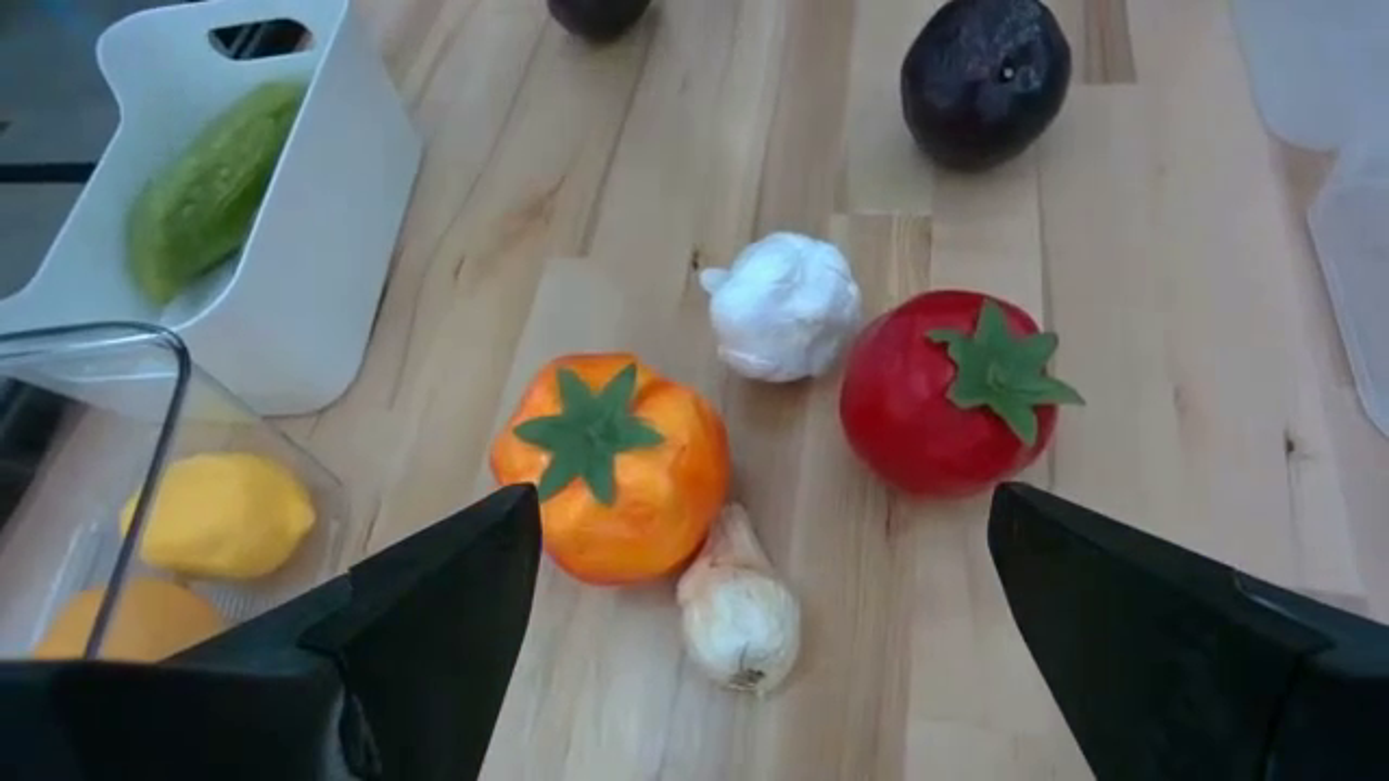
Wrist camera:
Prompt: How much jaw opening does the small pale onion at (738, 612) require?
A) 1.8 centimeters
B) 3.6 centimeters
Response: B)

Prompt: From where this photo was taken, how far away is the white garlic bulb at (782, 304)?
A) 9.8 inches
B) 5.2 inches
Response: A)

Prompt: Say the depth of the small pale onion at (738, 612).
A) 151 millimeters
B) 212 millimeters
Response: B)

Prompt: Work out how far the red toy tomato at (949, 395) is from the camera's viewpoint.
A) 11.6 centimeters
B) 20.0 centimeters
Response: B)

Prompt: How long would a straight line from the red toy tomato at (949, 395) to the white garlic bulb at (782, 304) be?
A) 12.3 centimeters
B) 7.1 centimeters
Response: B)

